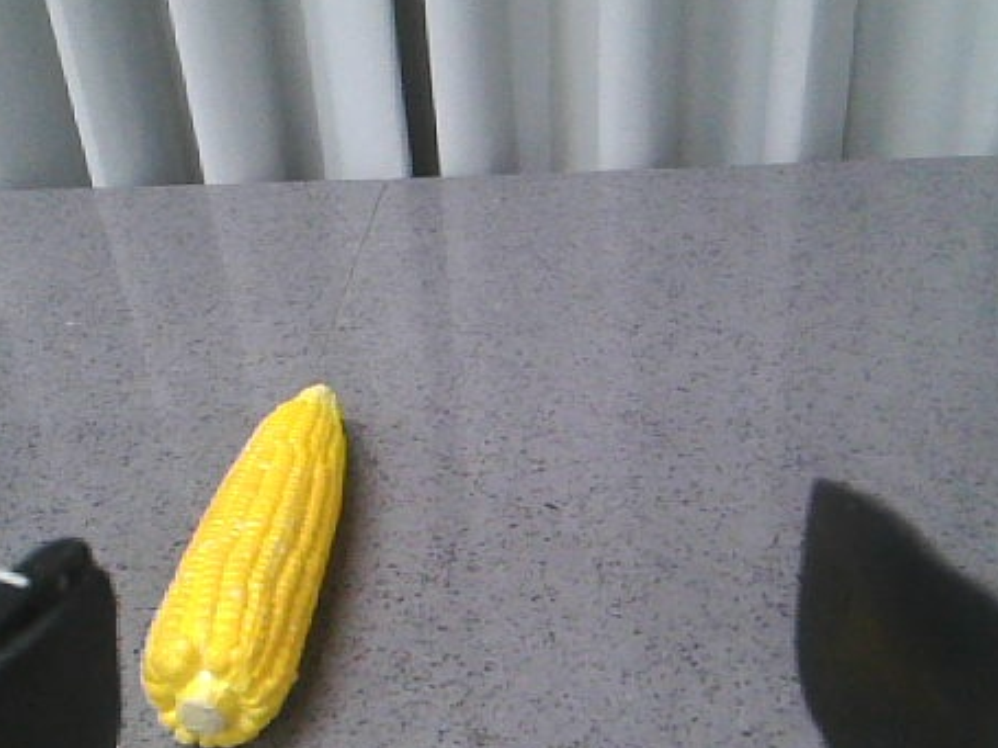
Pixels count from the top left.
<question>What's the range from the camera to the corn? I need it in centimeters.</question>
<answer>34.4</answer>
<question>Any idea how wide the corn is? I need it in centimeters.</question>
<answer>4.7</answer>
